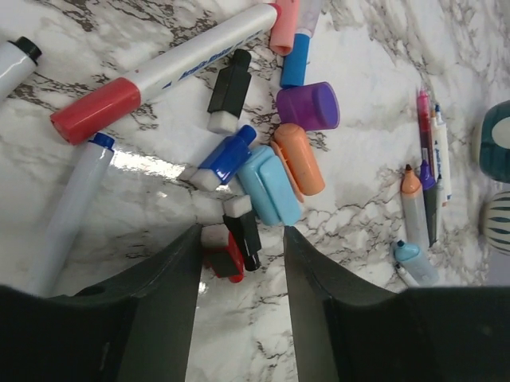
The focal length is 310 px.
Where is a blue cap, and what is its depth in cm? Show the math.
Pixel: (295, 63)
Edge pixels: (291, 87), (299, 33)
Size in the image = sqrt((299 - 291)**2 + (87 - 33)**2) = 55 px
Real size ~ 3.1 cm
Distance from the camera = focal length * real size / size in the image = 310 * 3.1 / 55 = 17.5 cm
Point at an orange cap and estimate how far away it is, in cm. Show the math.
Pixel: (291, 146)
Edge pixels: (281, 125), (315, 193)
Size in the image = sqrt((315 - 281)**2 + (193 - 125)**2) = 76 px
Real size ~ 4.3 cm
Distance from the camera = focal length * real size / size in the image = 310 * 4.3 / 76 = 17.5 cm
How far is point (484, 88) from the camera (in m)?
0.449
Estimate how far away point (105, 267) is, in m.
0.126
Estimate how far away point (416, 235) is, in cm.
30.9
